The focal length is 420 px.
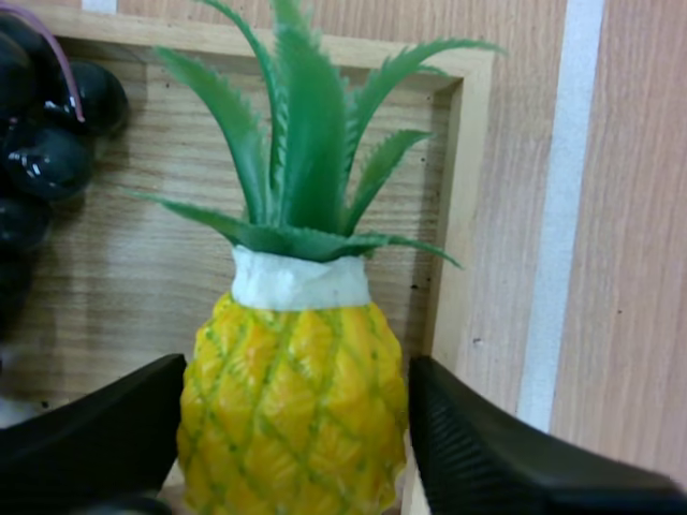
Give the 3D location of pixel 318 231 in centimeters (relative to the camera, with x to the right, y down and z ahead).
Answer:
(-0.6, -0.6, 8.7)

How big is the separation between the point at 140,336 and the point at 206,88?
9.4cm

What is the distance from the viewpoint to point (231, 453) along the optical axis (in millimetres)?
84

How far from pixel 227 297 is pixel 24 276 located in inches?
2.94

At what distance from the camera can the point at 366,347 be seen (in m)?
0.091

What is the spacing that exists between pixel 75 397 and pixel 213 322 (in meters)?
0.085

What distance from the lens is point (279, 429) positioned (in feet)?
0.270

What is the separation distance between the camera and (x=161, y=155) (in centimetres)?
13.6

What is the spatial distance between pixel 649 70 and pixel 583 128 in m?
0.028

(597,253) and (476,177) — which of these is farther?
(597,253)

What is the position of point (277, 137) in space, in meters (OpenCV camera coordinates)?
(-0.014, -0.025, 0.084)

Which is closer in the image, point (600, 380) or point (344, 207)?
point (344, 207)

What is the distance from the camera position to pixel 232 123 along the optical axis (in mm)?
86

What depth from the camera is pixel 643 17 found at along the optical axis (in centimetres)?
13.6

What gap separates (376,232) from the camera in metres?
0.136

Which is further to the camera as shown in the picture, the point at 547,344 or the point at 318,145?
the point at 547,344

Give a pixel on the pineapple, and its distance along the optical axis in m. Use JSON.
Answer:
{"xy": [292, 428], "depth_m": 0.082}

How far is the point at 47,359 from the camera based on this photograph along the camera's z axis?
142mm
